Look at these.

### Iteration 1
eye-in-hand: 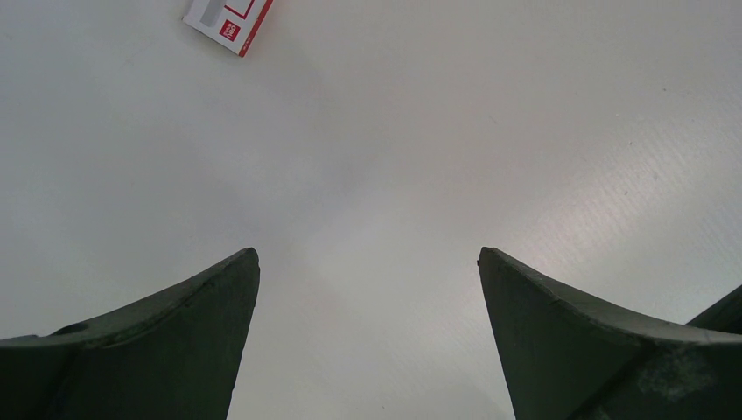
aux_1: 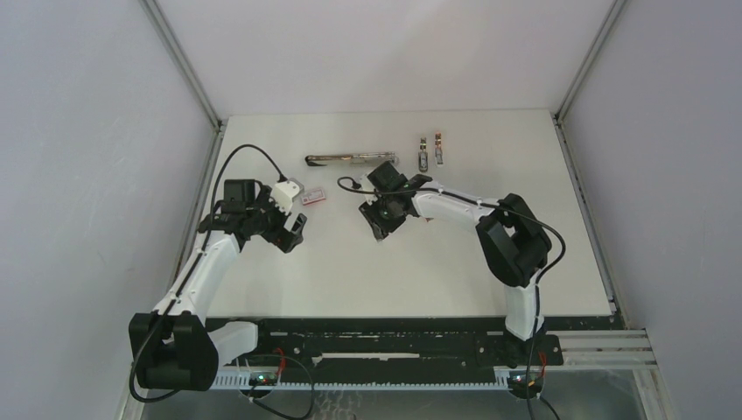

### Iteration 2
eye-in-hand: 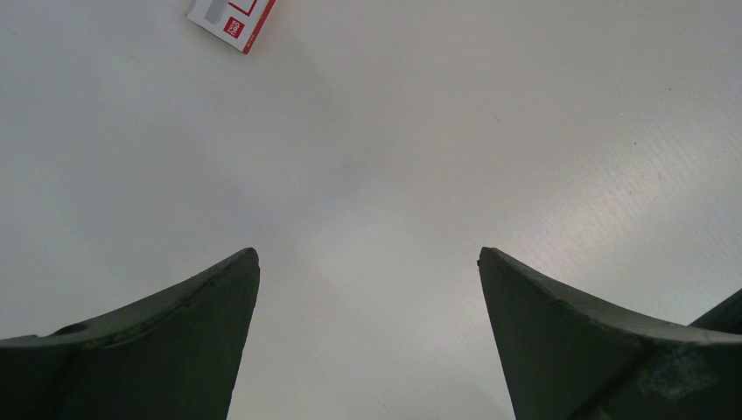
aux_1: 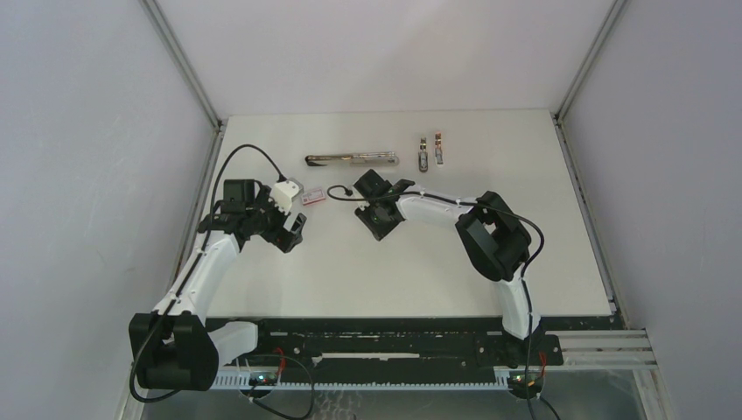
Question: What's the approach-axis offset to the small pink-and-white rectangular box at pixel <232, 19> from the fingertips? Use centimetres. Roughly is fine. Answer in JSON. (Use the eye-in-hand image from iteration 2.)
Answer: {"answer_cm": 16}

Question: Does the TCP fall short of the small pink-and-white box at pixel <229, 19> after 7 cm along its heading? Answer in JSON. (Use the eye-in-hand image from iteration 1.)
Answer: {"answer": true}

